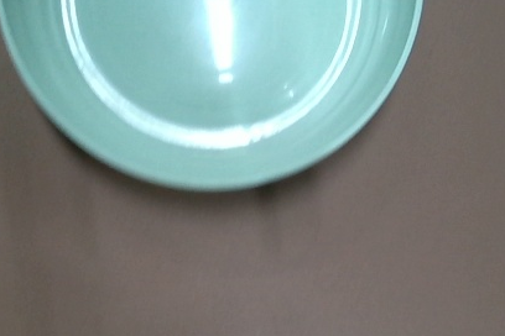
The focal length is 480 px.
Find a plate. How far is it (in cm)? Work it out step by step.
Location: (209, 161)
Edges: (11, 58), (406, 58)
Span in pixels = 406 − 11 = 395 px
Actual span ≈ 18.1 cm
Depth = focal length × actual span / span in pixels = 480 × 18.1 / 395 = 22.0 cm
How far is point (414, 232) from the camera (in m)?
0.256
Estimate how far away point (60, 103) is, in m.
0.227
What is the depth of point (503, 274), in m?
0.259
